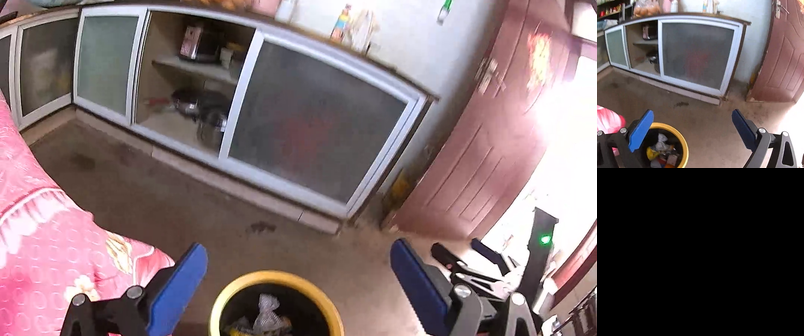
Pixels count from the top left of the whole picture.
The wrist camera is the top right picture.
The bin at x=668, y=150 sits 15 inches from the camera.
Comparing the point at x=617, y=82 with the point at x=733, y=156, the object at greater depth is the point at x=617, y=82.
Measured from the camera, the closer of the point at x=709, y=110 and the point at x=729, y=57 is the point at x=729, y=57.
